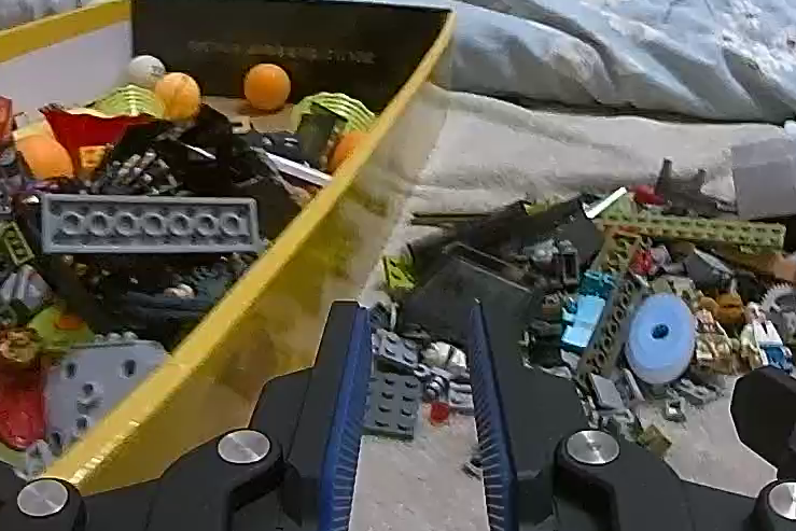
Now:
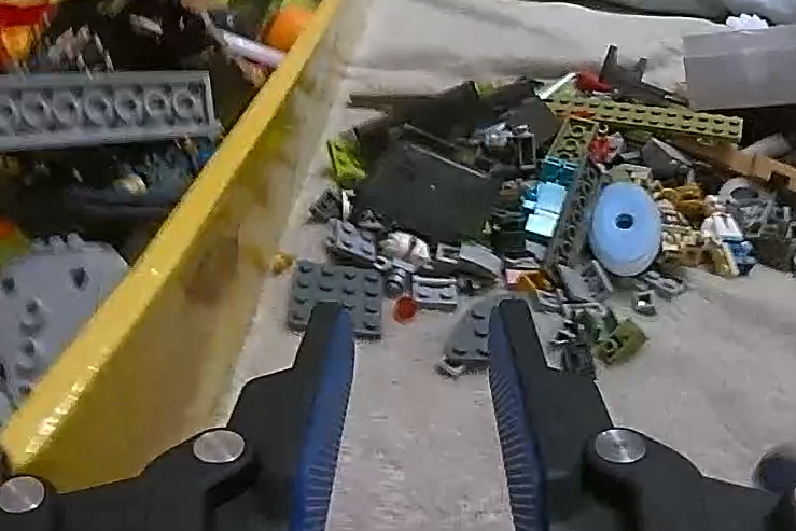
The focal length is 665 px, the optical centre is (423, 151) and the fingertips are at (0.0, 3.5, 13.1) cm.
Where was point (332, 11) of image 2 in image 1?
[384, 130]
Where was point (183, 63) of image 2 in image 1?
[234, 187]
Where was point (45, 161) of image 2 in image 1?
[107, 267]
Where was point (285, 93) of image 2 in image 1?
[331, 207]
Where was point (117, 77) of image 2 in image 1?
[172, 198]
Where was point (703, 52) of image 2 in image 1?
[751, 161]
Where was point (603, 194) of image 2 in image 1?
[642, 305]
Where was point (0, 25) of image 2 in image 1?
[82, 139]
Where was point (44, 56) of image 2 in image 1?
[114, 174]
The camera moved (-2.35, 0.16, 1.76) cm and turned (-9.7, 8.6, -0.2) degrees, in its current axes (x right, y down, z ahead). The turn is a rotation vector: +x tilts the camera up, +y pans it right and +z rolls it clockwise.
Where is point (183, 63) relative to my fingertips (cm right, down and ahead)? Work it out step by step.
Same point in image 1: (234, 187)
Lens distortion: too large to triangulate
Estimated depth ≈ 17.5 cm
Right of the camera ≈ -6.7 cm
Down from the camera ≈ -2.4 cm
Offset = (right, down, depth) - fingertips = (-6.7, -2.4, 17.5) - (0.0, 3.5, 13.1) = (-6.7, -5.9, 4.4) cm
Would closing now pinch that exact spot? no
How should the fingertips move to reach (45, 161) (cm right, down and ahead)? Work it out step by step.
Same point in image 1: (107, 267)
Lens distortion: too large to triangulate
Estimated depth ≈ 14.5 cm
Right of the camera ≈ -9.3 cm
Down from the camera ≈ 0.2 cm
Offset = (right, down, depth) - fingertips = (-9.3, 0.2, 14.5) - (0.0, 3.5, 13.1) = (-9.3, -3.3, 1.4) cm
Would closing now pinch that exact spot? no
